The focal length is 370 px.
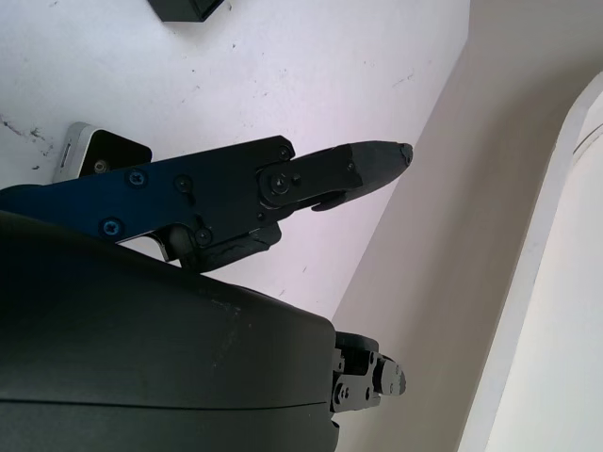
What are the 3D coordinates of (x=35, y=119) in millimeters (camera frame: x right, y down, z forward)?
(-138, -55, 185)

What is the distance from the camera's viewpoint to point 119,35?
206mm

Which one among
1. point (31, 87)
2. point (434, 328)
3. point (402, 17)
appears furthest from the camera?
point (434, 328)

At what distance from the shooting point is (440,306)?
0.721 m

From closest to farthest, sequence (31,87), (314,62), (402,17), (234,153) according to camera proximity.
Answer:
(234,153)
(31,87)
(314,62)
(402,17)

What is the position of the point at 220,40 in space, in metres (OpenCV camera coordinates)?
(-0.064, -0.134, 0.265)

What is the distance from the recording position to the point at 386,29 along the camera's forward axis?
48.9 cm

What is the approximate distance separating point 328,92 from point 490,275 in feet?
1.685

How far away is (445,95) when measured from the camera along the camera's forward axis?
2.742ft

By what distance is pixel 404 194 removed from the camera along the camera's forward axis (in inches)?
31.16

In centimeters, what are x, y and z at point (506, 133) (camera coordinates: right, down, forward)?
(43.9, -20.9, 81.9)

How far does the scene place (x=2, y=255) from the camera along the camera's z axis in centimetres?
4.5

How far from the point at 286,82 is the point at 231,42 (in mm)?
77

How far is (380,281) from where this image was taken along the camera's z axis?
765 mm

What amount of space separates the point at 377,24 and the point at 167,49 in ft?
1.065

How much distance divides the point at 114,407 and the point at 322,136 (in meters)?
0.387

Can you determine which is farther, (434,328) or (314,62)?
(434,328)

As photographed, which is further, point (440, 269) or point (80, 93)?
point (440, 269)

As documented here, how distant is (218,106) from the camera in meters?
0.280

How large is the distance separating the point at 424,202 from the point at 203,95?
2.022 ft

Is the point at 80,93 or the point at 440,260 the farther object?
the point at 440,260

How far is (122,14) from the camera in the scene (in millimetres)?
204

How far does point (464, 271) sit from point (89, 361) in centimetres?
76.4
